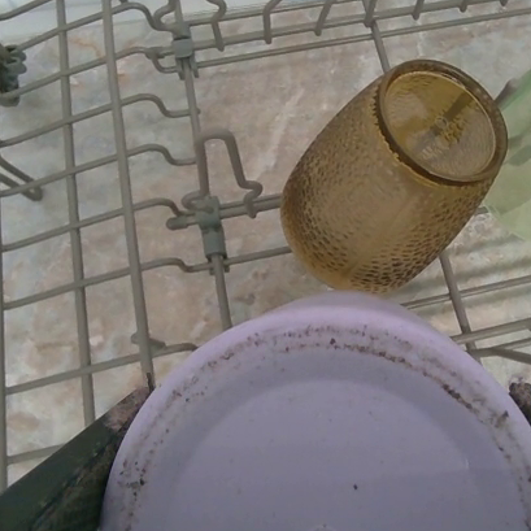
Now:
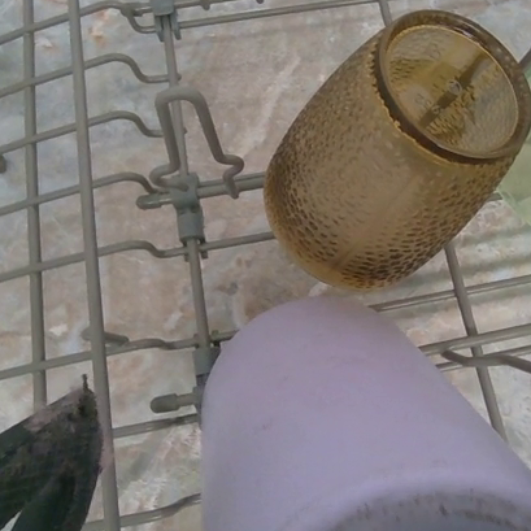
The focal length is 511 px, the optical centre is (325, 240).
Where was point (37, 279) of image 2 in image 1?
[81, 294]
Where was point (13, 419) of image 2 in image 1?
[58, 421]
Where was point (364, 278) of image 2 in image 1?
[370, 284]
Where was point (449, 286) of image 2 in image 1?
[445, 290]
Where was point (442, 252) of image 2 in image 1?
[437, 260]
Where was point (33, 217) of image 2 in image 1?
[75, 240]
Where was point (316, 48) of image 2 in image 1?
[318, 80]
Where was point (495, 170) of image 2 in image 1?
[477, 190]
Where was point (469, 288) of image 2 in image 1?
[462, 292]
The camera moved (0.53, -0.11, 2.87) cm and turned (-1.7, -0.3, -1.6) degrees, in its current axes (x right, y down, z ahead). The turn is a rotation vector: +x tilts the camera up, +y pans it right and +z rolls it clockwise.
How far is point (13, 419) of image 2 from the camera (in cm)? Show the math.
Match in image 1: (58, 421)
Lens distortion: small
Without the rotation = (58, 421) rotated by (1.7, 0.3, 1.6) degrees = (59, 396)
Parallax in x = 59 - 13 = 46 px
Pixels from centre = 59 - 325 = -266 px
Depth = (focal length * move right - pixels from centre * move ahead) / parallax = (511 * 0.53 - (-266) * 2.87) / 46 = (270.83 - (-763.42)) / 46 = 1034.25 / 46 = 22.5 cm
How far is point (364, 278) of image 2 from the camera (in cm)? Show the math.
Match in image 1: (370, 284)
Lens distortion: small
Without the rotation = (370, 284) rotated by (1.7, 0.3, 1.6) degrees = (372, 270)
Parallax in x = 372 - 364 = 8 px, too small to triangulate
Estimated depth ~ 18.2 cm
